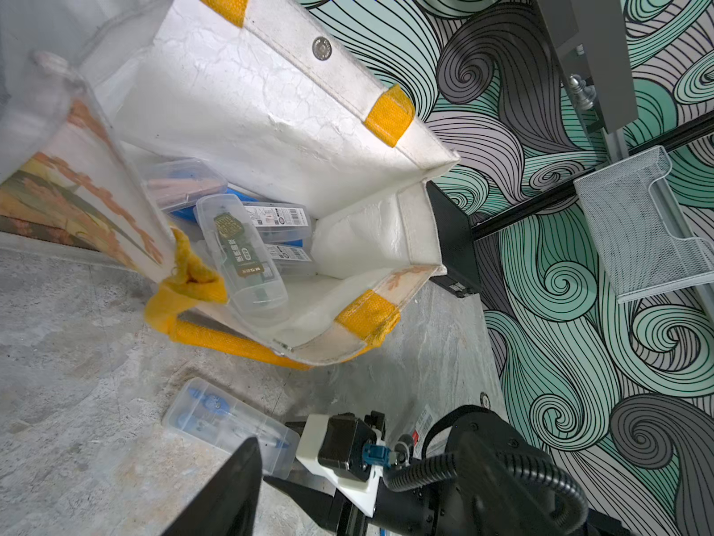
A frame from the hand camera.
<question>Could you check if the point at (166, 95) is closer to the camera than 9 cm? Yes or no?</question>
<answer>no</answer>
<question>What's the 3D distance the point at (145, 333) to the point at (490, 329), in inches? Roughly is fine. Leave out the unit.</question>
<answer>32</answer>
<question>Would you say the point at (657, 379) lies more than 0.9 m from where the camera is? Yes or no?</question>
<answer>no</answer>
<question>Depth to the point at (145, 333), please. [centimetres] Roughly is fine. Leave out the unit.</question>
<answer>26</answer>
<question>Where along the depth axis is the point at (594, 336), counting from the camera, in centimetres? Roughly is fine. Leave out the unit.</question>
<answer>67</answer>
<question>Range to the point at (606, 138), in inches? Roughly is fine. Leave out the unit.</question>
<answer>24</answer>
